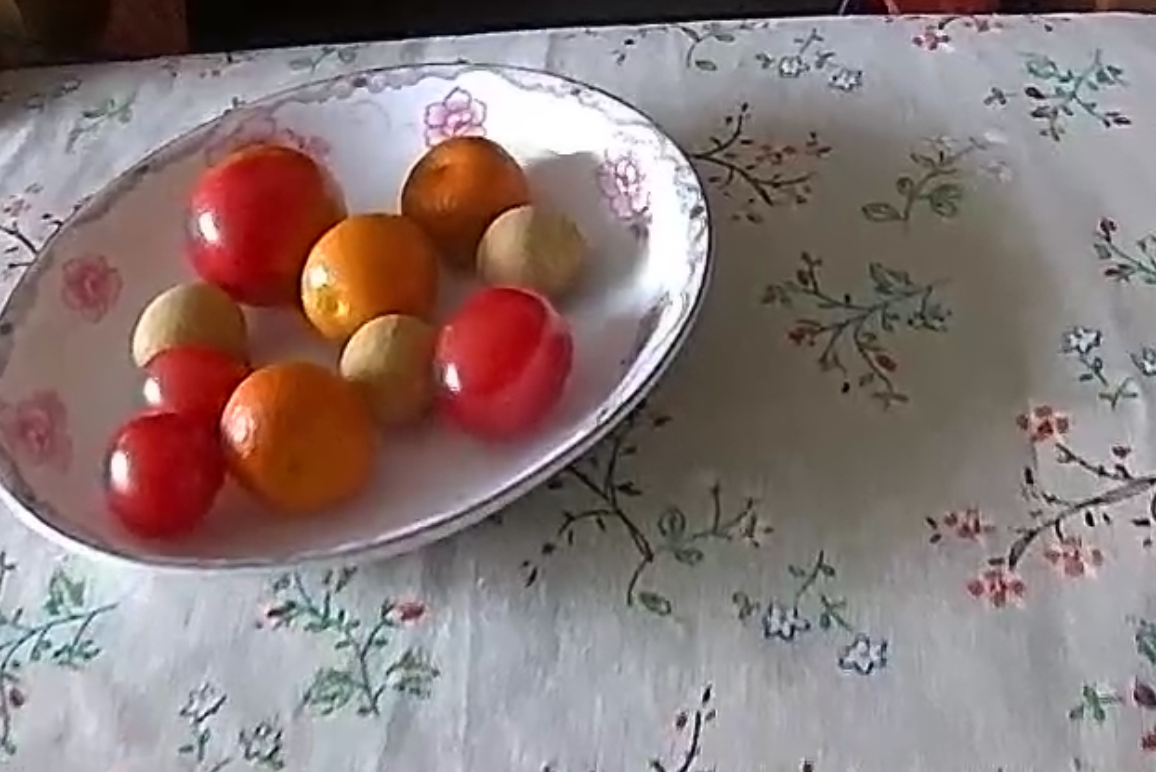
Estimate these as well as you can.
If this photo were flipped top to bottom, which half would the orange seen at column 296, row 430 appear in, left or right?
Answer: left
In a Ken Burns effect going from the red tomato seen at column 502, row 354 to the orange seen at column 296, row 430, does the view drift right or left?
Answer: left
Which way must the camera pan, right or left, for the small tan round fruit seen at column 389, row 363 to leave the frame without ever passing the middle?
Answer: right
